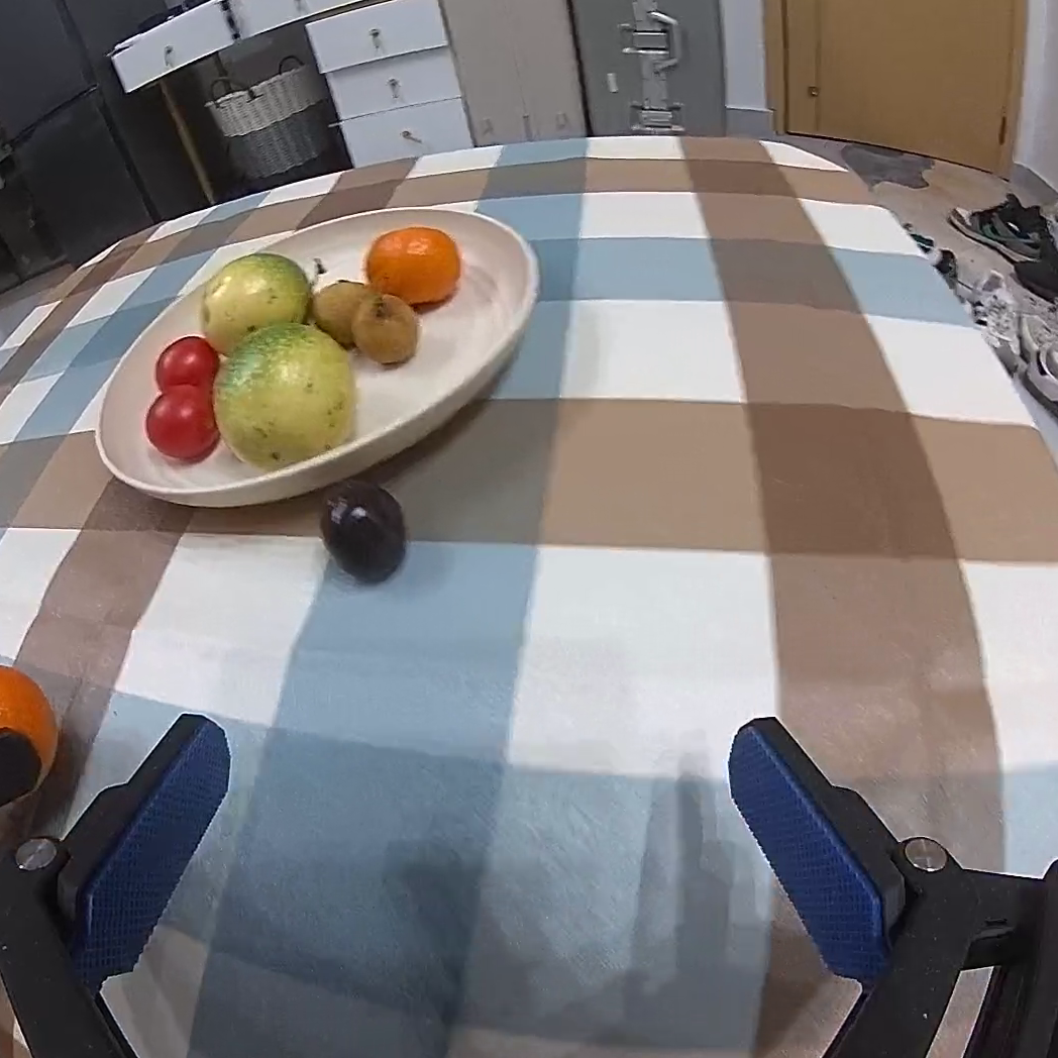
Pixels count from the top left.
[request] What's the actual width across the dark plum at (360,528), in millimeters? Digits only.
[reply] 24
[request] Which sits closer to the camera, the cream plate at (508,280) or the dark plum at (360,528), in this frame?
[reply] dark plum
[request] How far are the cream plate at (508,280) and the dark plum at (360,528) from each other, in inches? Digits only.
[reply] 5.4
